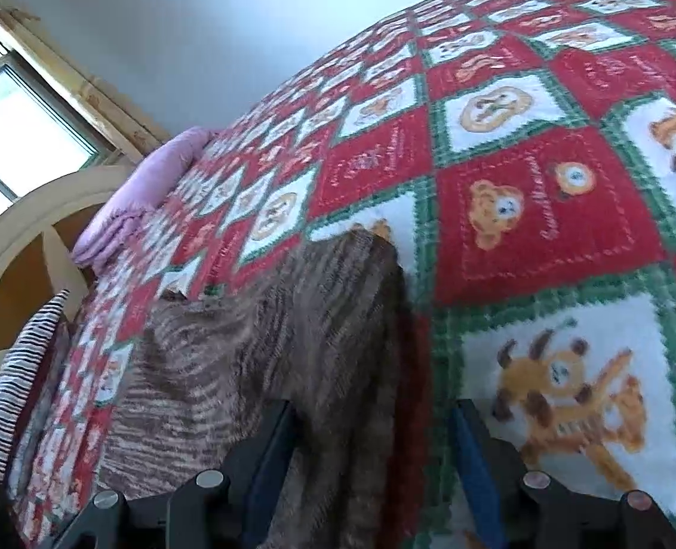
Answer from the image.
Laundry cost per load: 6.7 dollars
The spot at (x=356, y=225) or the bedspread located at (x=605, y=260), which one's closer? Answer in a sentence.
Answer:
Looking at the bedspread located at (x=605, y=260) and the spot at (x=356, y=225), the camera sits closer to the bedspread located at (x=605, y=260).
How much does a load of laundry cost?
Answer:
6.7 dollars
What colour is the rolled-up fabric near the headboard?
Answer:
Light purple-pink
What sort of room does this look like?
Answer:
A bedroom
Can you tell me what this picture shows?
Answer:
A tilted view of a bed with a patchwork-style teddy bear cover and a crumpled brown knitted cloth on it, with black gripper jaws at the bottom edge.
How much further away from here is the spot at (x=107, y=215) than the spot at (x=378, y=400)? Answer in a sentence.
Answer:
Measured from the camera, the spot at (x=107, y=215) sits behind the spot at (x=378, y=400) by 34.1 inches.
